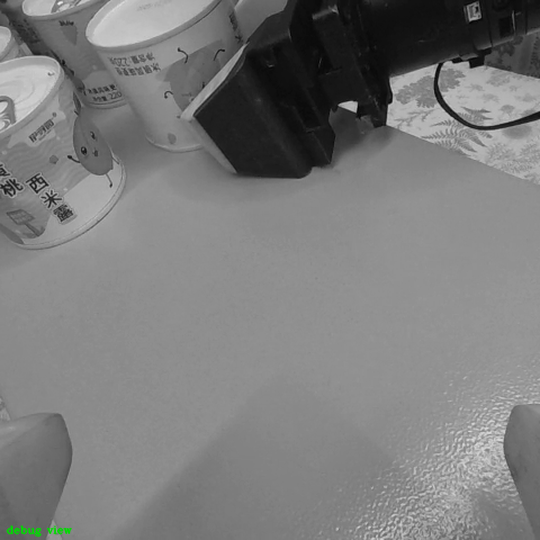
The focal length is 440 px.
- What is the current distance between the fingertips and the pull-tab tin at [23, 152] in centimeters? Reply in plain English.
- 16.9 cm from the fingertips.
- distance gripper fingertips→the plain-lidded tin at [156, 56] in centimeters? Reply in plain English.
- Looks like 17.9 cm.
